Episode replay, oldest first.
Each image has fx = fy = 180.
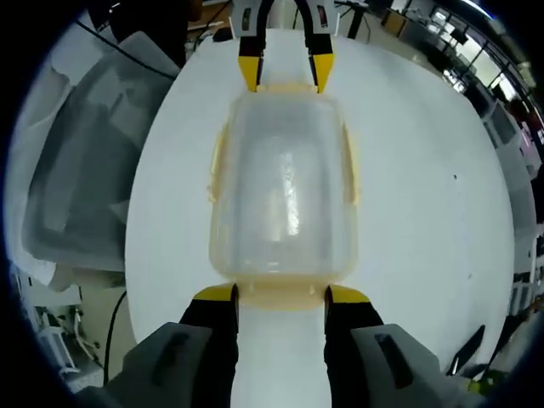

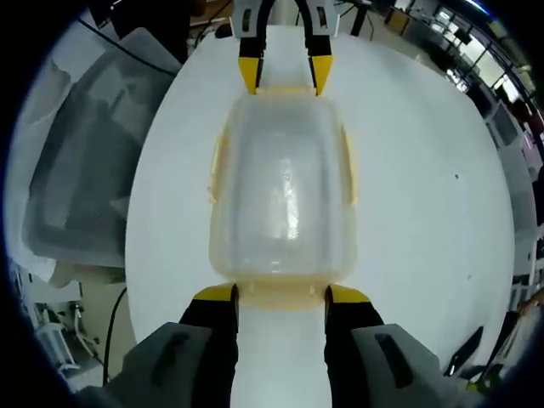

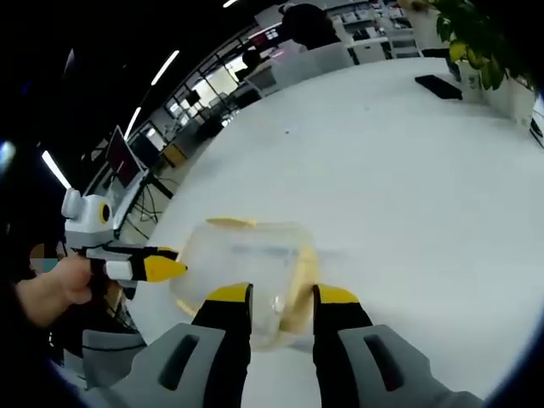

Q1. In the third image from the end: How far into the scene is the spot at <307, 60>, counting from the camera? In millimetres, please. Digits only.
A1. 286

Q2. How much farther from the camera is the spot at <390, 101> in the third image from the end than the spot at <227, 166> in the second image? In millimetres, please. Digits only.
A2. 62

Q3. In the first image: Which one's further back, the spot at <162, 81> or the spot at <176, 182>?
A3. spot at <162, 81>

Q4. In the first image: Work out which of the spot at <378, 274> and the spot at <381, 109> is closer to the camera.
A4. spot at <378, 274>

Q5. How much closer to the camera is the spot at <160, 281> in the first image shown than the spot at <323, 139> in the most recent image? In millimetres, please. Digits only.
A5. 153

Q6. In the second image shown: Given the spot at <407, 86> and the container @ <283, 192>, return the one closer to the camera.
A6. container @ <283, 192>

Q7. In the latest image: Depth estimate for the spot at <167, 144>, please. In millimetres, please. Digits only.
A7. 4143

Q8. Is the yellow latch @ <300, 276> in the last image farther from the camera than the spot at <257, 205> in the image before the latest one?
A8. No

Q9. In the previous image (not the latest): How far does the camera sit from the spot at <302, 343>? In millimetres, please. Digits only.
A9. 166

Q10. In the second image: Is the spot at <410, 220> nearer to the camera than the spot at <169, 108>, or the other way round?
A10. spot at <410, 220>

